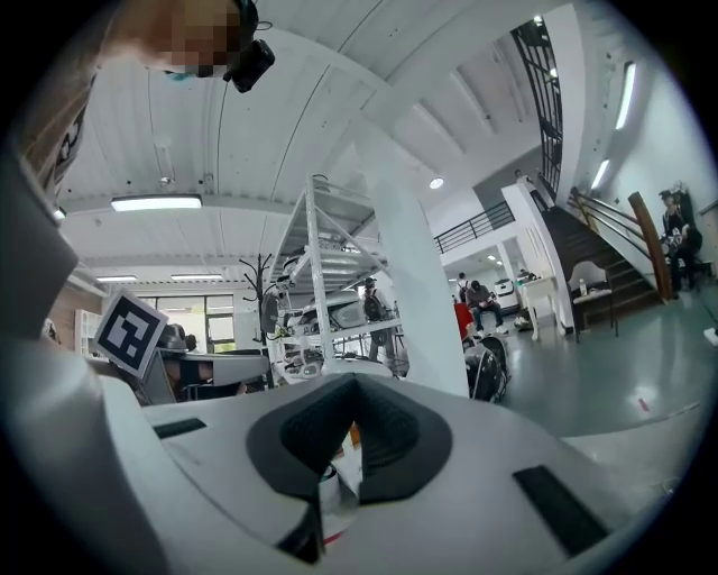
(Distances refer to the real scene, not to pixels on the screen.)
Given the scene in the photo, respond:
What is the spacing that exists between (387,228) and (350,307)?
0.530m

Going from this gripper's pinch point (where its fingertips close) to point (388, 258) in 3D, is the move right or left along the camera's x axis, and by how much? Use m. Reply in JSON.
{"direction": "right", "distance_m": 0.186}

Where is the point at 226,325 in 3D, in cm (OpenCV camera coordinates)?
(-387.0, 113.5, 421.1)

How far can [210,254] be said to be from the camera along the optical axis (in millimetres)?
2748

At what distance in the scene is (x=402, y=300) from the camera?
2.888 feet

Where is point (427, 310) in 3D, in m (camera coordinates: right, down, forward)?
(0.336, 0.114, 0.767)

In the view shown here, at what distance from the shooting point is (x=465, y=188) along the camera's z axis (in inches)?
190.32

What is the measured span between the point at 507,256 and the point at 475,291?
2814 mm

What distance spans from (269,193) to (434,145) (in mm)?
4684

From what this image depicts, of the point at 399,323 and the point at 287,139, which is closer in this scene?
the point at 399,323

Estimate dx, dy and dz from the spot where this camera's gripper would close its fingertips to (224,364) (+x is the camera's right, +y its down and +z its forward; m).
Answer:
(-0.128, 0.026, 0.031)

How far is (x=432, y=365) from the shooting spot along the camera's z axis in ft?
2.411

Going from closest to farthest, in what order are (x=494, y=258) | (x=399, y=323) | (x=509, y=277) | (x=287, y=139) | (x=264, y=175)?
1. (x=399, y=323)
2. (x=287, y=139)
3. (x=264, y=175)
4. (x=509, y=277)
5. (x=494, y=258)

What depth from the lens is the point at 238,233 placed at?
244.0 centimetres

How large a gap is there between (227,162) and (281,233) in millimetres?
1548

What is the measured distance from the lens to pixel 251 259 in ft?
10.972

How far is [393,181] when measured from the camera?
0.919m

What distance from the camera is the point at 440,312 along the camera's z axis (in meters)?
0.775

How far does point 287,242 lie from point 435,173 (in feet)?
18.670

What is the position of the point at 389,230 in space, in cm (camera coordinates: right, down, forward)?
(18.8, -32.4, 94.5)

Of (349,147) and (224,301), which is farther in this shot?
(224,301)

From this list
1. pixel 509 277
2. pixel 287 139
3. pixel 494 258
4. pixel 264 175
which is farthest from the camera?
pixel 494 258

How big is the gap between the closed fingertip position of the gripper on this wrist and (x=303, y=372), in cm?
144.5

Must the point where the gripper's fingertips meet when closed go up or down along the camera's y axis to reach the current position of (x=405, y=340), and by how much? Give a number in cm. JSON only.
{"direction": "down", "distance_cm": 23.4}

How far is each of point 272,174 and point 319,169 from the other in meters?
0.546

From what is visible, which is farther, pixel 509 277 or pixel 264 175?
pixel 509 277

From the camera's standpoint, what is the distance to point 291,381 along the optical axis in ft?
4.276
